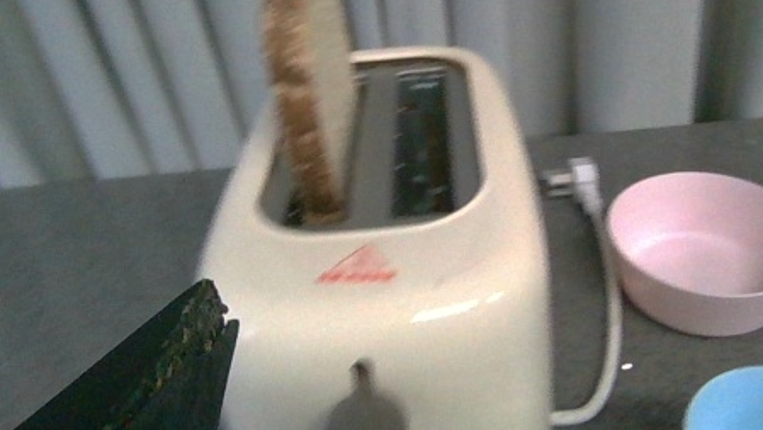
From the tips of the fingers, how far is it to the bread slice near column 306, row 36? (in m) 0.18 m
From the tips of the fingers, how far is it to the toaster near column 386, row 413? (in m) 0.11 m
